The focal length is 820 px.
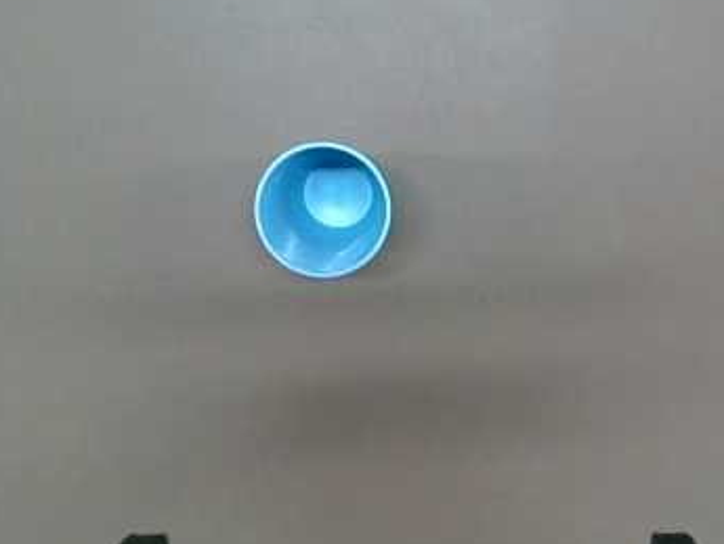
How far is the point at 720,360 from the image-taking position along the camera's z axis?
592 mm

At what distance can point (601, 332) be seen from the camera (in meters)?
0.592

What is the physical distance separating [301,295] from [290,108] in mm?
133

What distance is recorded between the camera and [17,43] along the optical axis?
1.860 ft

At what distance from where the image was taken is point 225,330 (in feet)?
1.992

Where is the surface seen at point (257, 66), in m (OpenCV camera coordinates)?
(-0.070, -0.140, 0.562)

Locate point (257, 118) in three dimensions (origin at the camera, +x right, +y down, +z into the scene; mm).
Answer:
(-71, -106, 570)

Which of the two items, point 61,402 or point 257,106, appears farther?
point 61,402

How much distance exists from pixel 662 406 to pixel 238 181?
356 millimetres

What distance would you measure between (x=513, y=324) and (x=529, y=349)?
0.024 meters

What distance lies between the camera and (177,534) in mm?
645

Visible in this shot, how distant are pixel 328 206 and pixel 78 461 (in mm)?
268

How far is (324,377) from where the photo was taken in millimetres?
612

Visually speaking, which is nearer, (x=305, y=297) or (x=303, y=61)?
(x=303, y=61)

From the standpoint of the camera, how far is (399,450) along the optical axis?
24.47 inches

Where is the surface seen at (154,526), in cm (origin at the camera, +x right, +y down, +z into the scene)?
(-15.5, 19.2, 64.5)

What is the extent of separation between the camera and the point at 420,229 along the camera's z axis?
0.582m

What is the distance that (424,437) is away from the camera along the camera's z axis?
0.618 m

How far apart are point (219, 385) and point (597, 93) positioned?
0.345 meters

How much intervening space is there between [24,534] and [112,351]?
6.38 inches

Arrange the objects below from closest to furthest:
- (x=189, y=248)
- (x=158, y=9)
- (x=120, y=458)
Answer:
(x=158, y=9) → (x=189, y=248) → (x=120, y=458)

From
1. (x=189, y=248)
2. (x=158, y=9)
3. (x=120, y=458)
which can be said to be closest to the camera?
(x=158, y=9)

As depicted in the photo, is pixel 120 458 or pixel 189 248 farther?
pixel 120 458
